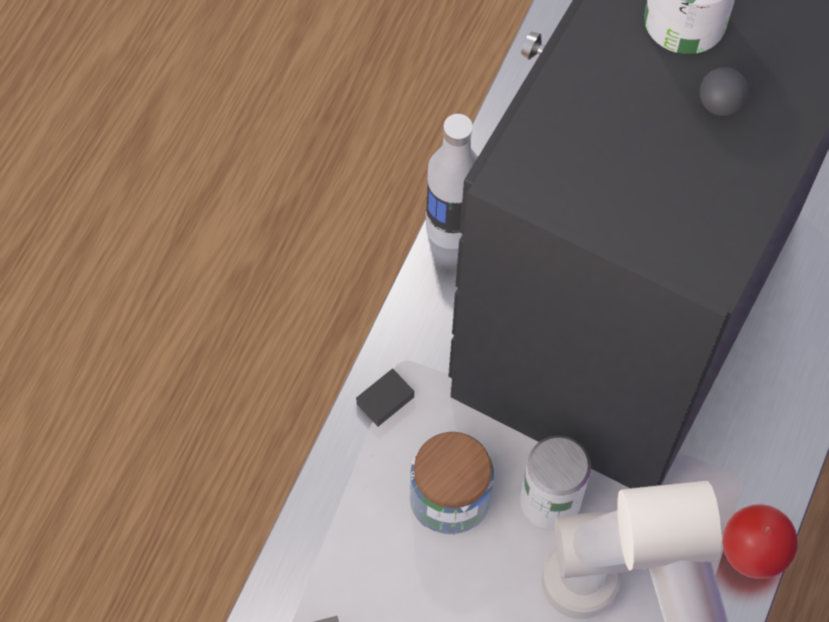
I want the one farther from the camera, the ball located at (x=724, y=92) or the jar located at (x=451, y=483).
The jar is further away.
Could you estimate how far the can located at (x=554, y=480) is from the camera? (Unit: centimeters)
189 cm.
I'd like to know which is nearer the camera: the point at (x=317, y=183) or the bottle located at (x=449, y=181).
The bottle located at (x=449, y=181), by the look of it.
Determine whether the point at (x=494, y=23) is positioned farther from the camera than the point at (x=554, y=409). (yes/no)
Yes
